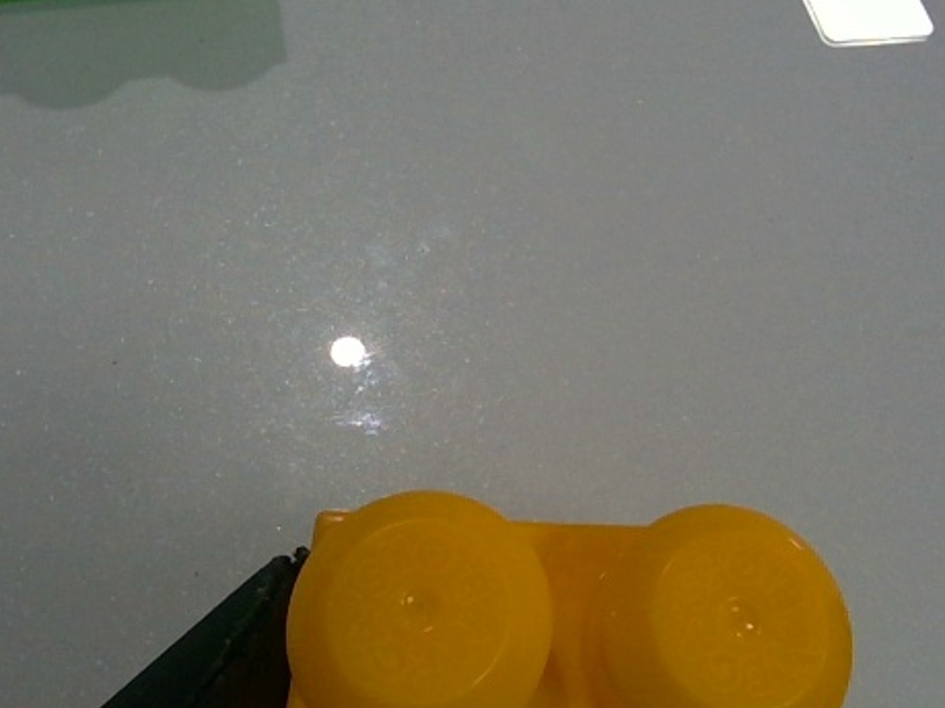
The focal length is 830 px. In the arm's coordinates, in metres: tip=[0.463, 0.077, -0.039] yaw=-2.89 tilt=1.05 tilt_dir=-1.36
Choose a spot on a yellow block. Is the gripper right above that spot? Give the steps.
Yellow block: pixel (556, 657)
Going straight down, the gripper lands at: (620, 543)
Offset right in the picture: about -0.009 m
Offset up in the picture: about -0.015 m
Picture right, in the arm's axes = (cos(yaw), sin(yaw)) = (cos(-2.89), sin(-2.89)) = (-0.969, -0.249)
Picture up, in the arm's axes = (-sin(yaw), cos(yaw)) = (0.249, -0.969)
Move = offset right * picture right + offset up * picture up = -0.009 * (-0.969, -0.249) + (-0.015) * (0.249, -0.969) = (0.005, 0.017) m
Goal = tip + move = (0.463, 0.077) + (0.005, 0.017) = (0.468, 0.094) m
Distance to move = sqrt(0.005^2 + 0.017^2) = 0.018 m
Lined up (within 0.02 m)? 0.018 < 0.02, so yes
